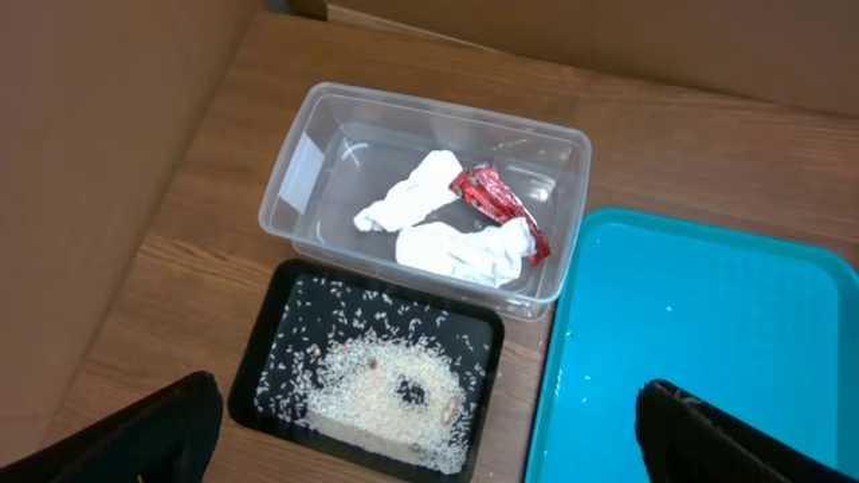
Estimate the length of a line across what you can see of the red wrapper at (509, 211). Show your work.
True size ≈ 13.2 cm
Edge pixels: (464, 170), (549, 248)
Size in the image = √((549 − 464)² + (248 − 170)²) = 115 px
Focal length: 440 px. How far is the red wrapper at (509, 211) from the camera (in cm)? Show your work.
Depth = focal length × true size ÷ size in the image = 440 × 13.2 ÷ 115 = 50.5 cm
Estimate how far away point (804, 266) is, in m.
0.482
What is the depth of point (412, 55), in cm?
61.9
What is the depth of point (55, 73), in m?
0.429
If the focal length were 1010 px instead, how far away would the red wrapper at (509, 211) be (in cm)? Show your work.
Depth = focal length × true size ÷ size in the image = 1010 × 13.2 ÷ 115 = 115.9 cm
